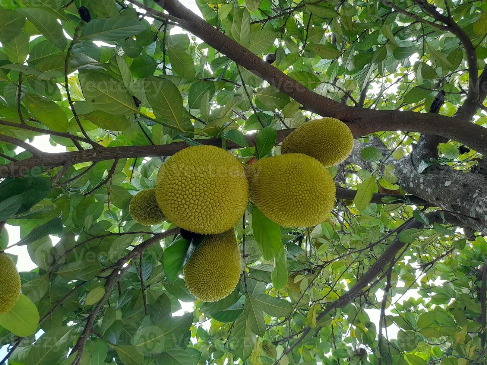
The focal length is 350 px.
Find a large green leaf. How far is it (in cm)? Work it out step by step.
Position in the image: (107, 93)
Edge pixels: (79, 76), (138, 112)
Apparent size = √((138 - 79)² + (112 - 76)²) = 69 px
Actual size ≈ 16.2 cm
Distance = focal length · actual size / apparent size = 350 · 16.2 / 69 = 82.2 cm
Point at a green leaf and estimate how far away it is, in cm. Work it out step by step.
Position in the image: (111, 28)
Edge pixels: (81, 32), (144, 25)
Apparent size = √((144 - 81)² + (32 - 25)²) = 63 px
Actual size ≈ 14.4 cm
Distance = focal length · actual size / apparent size = 350 · 14.4 / 63 = 80.0 cm
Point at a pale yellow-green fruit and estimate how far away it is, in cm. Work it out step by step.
Position in the image: (203, 189)
Edge pixels: (157, 176), (247, 203)
Apparent size = √((247 - 157)² + (203 - 176)²) = 94 px
Actual size ≈ 20.0 cm
Distance = focal length · actual size / apparent size = 350 · 20.0 / 94 = 74.5 cm
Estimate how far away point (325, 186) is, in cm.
79.1
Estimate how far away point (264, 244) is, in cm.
82.4
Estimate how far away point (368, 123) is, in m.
1.048
